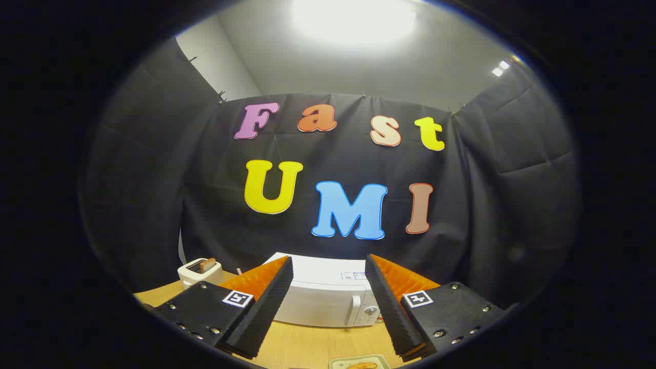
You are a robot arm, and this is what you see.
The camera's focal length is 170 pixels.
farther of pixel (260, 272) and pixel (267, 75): pixel (267, 75)
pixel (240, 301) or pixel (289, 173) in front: pixel (240, 301)
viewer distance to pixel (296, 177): 32 inches
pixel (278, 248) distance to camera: 29 inches
